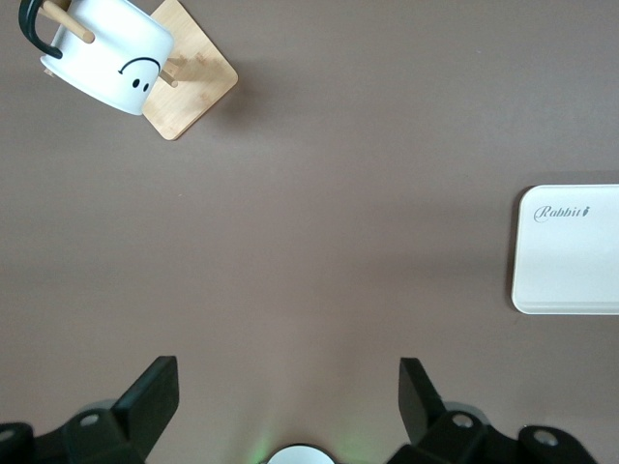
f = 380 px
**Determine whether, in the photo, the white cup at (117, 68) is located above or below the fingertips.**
The white cup at (117, 68) appears above the fingertips in the photo.

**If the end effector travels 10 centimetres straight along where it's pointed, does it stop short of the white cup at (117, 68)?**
Yes

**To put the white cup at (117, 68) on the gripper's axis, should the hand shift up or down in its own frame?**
You'd move up.

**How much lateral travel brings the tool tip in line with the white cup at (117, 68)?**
169 millimetres left, roughly.

